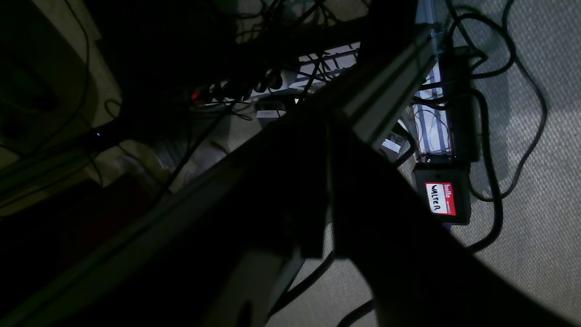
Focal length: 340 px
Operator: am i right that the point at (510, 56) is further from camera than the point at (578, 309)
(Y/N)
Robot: N
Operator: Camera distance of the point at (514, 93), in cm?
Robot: approx. 50.8 cm
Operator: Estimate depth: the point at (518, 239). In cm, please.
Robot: approx. 61.0 cm
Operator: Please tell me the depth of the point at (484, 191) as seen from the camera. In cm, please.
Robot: approx. 59.9 cm
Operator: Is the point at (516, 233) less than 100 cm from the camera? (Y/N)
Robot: Y
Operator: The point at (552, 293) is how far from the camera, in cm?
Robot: approx. 62.6 cm
